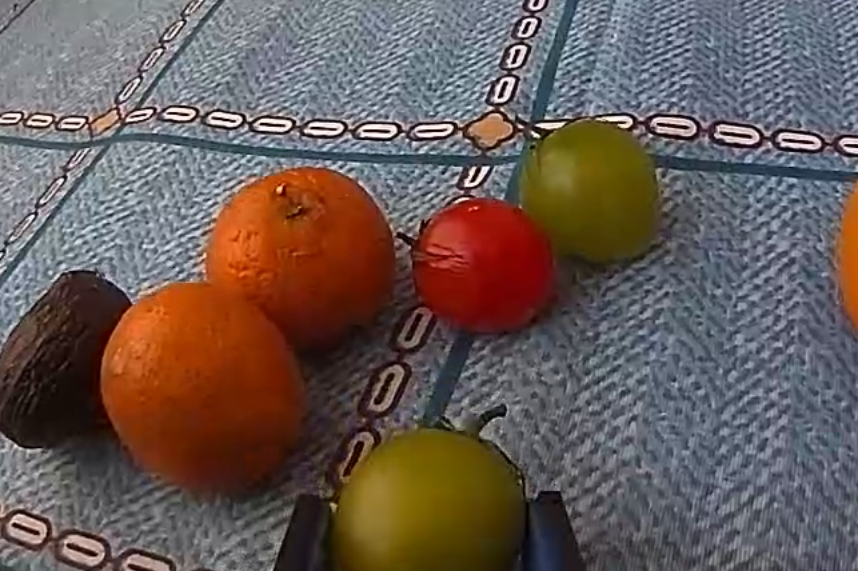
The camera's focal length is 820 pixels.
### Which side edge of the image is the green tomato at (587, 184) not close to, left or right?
left

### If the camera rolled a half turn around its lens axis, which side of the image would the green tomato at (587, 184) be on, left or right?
left

